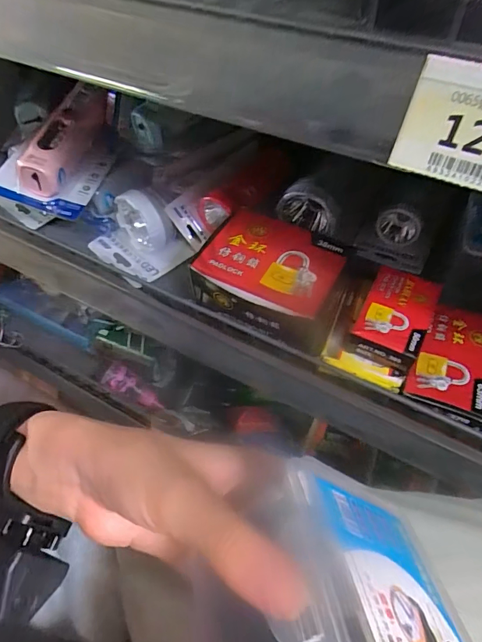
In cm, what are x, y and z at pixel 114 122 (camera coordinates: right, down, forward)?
(-14.1, -22.2, 48.1)

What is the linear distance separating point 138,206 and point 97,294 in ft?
0.355

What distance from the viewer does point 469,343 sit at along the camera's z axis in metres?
0.348

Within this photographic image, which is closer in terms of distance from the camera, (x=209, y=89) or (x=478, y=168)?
(x=478, y=168)

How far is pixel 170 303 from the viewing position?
395mm

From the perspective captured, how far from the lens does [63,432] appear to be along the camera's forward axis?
19.9 centimetres

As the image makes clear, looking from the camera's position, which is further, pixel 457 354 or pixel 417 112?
pixel 457 354

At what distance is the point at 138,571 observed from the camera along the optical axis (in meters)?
0.246

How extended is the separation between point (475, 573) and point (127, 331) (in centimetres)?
51.2

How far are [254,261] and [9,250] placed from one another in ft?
1.045

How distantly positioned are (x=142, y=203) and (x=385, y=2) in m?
0.299

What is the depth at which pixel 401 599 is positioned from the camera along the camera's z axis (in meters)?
0.150

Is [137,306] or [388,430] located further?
[137,306]

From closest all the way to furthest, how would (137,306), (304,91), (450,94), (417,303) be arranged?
1. (450,94)
2. (304,91)
3. (417,303)
4. (137,306)

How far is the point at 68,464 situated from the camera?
187 mm

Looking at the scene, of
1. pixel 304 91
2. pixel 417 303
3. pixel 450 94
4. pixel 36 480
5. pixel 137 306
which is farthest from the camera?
pixel 137 306

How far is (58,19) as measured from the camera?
22.9 cm

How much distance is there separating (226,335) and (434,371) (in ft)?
0.573

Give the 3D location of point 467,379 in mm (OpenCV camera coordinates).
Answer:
(172, 45, 327)

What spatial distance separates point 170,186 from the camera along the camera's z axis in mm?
437

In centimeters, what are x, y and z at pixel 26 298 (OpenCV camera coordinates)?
(-37.4, -3.9, 74.9)

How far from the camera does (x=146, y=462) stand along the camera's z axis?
170 millimetres

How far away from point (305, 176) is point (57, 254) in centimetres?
27.0
